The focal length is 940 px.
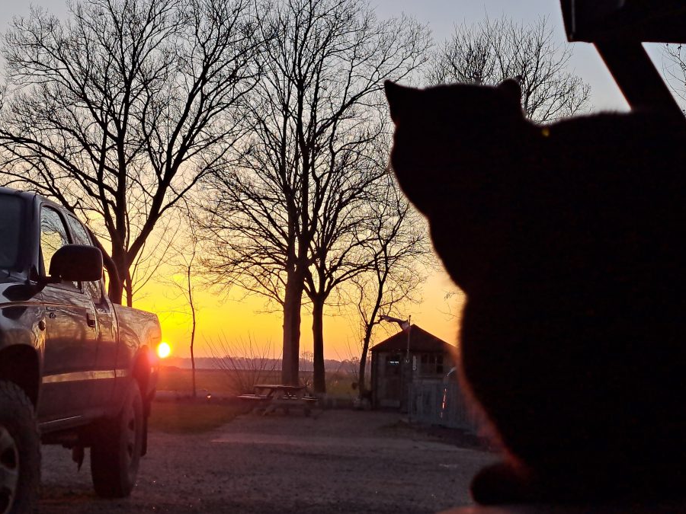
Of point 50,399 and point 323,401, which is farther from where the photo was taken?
point 323,401

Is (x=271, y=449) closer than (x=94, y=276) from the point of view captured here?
No

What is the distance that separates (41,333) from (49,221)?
1.27m

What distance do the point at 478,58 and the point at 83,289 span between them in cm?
2124

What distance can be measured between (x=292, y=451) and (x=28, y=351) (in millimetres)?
11223

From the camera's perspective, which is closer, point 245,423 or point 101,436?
point 101,436

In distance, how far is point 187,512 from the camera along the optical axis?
822cm

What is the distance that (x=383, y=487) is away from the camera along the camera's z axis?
1125 centimetres

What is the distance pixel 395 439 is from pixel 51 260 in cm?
1676

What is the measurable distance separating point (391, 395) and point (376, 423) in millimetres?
12644

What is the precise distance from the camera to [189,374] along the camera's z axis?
5846 centimetres

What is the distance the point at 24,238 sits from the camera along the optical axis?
6094 mm

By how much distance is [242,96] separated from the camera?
3422 cm

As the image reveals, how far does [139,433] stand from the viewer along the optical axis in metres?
8.64

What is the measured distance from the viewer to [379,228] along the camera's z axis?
1532 inches

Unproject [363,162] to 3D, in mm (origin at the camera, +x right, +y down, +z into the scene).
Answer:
(828, -3735, 37007)

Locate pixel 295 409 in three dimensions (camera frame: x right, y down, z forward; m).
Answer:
(-1.59, 5.09, 31.24)

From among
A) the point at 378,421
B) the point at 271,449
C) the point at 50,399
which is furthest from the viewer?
the point at 378,421

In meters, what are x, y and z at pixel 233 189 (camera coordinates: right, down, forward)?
(-4.23, -2.63, 36.22)

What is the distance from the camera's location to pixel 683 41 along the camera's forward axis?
3.53 feet

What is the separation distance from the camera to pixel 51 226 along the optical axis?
6774 mm

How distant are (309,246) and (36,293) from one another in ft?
109

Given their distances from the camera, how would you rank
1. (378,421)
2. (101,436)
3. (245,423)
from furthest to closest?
(378,421) > (245,423) > (101,436)
